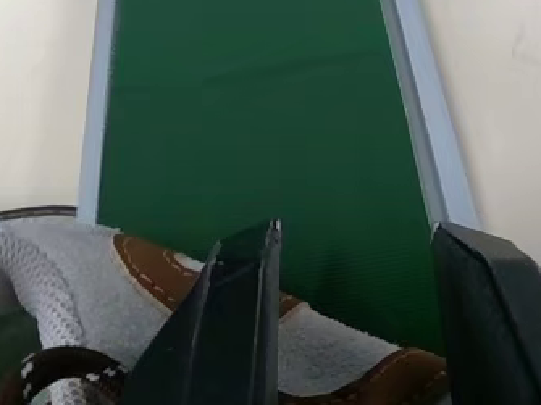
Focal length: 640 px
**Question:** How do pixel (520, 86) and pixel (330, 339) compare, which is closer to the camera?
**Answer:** pixel (330, 339)

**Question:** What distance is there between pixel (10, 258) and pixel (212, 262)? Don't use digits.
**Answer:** four centimetres

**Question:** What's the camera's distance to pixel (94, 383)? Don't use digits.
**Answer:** eight centimetres

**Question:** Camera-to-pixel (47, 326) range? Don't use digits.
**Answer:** nine centimetres

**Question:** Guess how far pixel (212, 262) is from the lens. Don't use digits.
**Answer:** eight centimetres

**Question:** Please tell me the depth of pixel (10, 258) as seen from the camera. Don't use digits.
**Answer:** ten centimetres

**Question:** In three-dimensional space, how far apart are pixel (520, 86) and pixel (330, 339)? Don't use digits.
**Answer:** fifteen centimetres

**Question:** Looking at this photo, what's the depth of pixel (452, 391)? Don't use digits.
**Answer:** nine centimetres

